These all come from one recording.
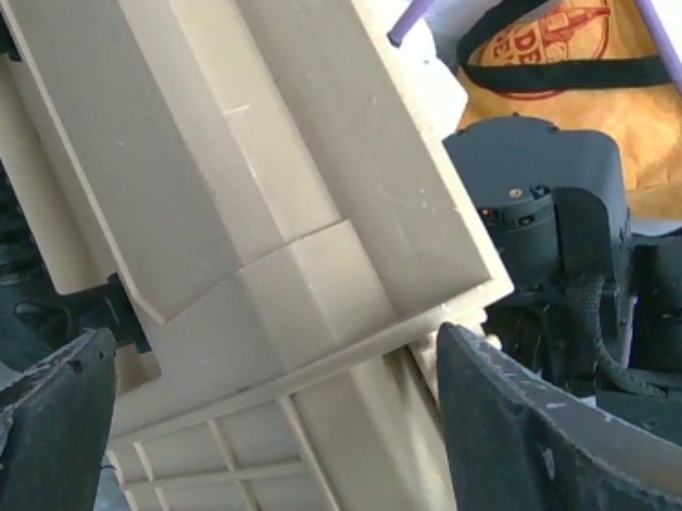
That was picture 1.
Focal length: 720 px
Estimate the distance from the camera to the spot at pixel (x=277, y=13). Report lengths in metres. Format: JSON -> {"result_m": 0.178}
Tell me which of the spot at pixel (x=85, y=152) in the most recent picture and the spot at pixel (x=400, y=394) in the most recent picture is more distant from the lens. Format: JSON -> {"result": "spot at pixel (x=85, y=152) in the most recent picture"}
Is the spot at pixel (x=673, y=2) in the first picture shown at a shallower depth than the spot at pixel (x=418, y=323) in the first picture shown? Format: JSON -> {"result": false}
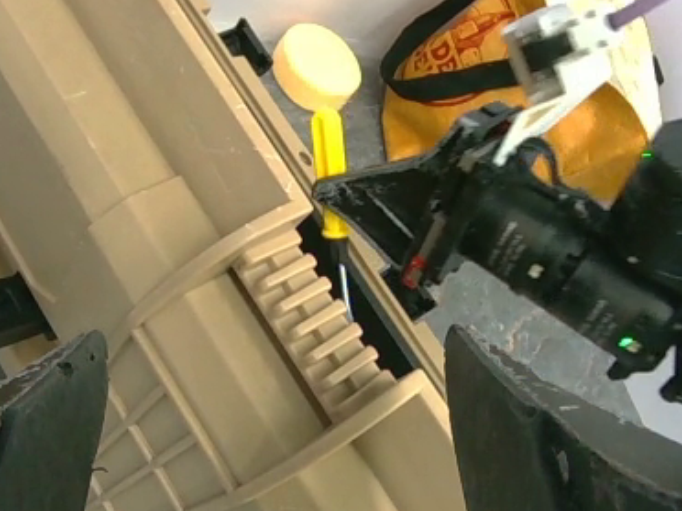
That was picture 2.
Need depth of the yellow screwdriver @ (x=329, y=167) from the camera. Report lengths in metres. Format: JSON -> {"result_m": 0.452}
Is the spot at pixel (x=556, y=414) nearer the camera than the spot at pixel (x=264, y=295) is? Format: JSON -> {"result": true}
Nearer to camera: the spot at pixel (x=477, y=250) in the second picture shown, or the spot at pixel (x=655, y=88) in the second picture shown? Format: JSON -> {"result": "spot at pixel (x=477, y=250) in the second picture shown"}
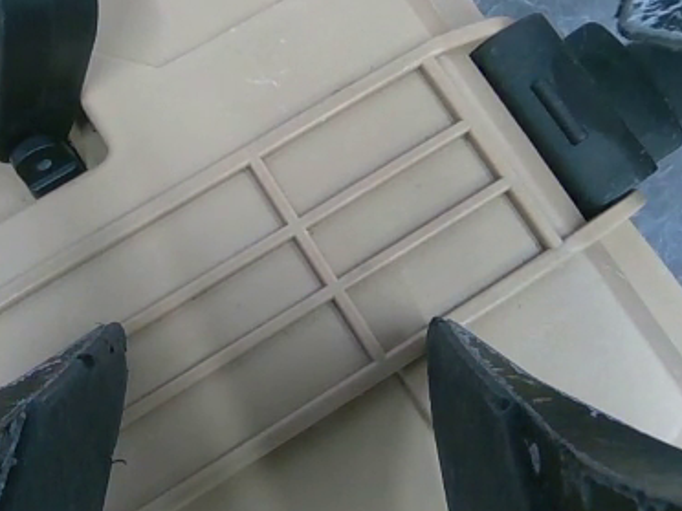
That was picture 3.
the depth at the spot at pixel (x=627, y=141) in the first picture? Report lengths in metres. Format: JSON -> {"result_m": 0.777}
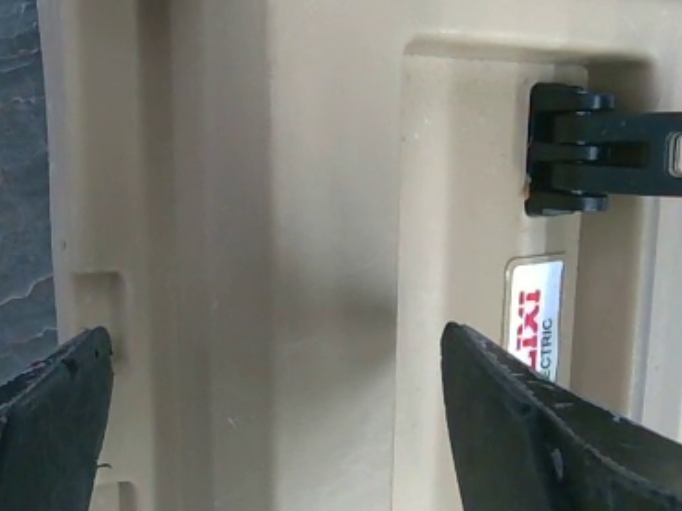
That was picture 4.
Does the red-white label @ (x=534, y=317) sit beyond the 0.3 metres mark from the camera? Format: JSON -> {"result": false}
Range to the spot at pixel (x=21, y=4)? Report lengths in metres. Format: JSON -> {"result_m": 0.298}
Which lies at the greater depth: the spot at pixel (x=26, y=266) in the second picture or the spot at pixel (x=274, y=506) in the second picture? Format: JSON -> {"result": "spot at pixel (x=26, y=266) in the second picture"}
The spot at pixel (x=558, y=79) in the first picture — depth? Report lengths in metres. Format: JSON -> {"result_m": 0.785}
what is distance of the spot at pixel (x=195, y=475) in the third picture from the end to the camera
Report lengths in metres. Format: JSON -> {"result_m": 0.208}
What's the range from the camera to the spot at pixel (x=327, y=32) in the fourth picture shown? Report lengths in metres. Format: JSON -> {"result_m": 0.136}
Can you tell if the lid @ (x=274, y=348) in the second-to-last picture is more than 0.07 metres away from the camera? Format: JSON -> {"result": true}
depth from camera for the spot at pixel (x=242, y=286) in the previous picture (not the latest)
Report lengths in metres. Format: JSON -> {"result_m": 0.154}
